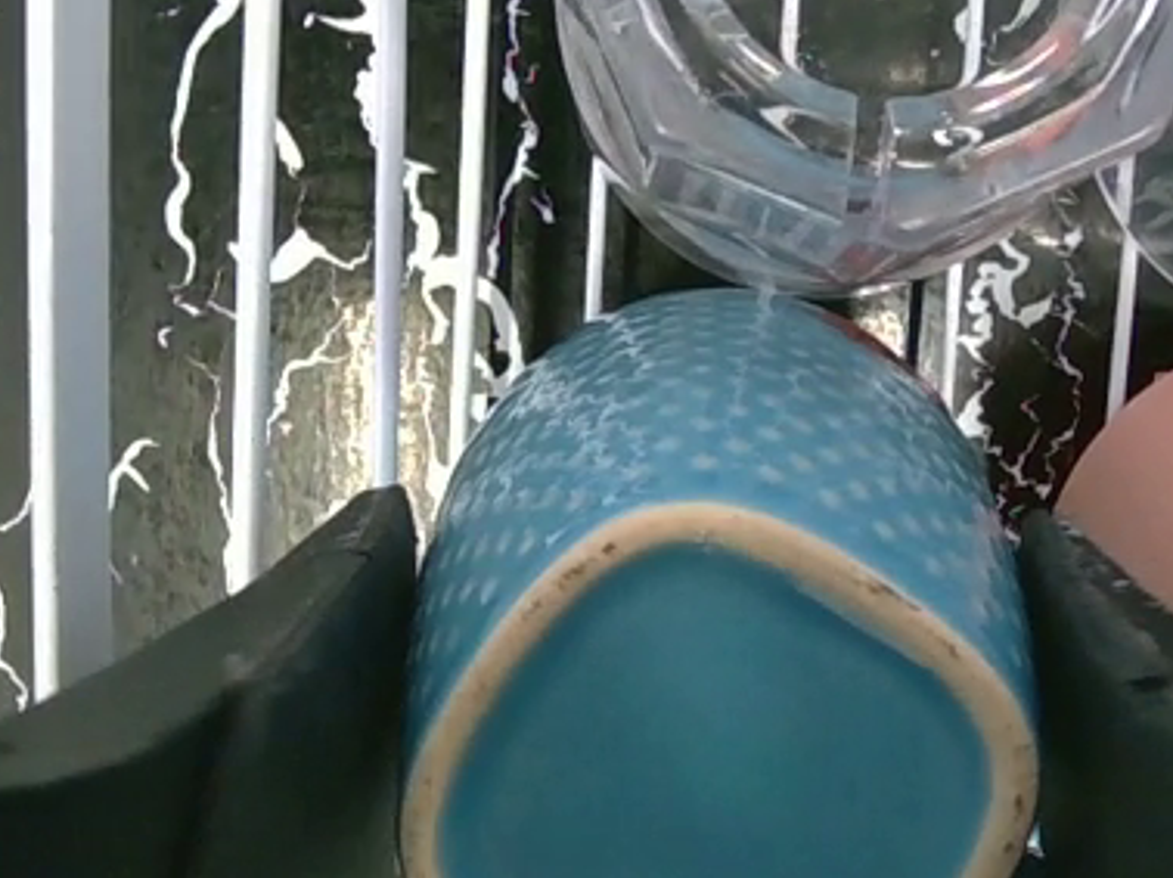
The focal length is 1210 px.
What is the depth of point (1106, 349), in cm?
22.4
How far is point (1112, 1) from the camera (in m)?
0.113
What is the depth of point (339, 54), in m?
0.211
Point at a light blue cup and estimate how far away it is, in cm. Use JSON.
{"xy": [724, 755], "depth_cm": 9.9}
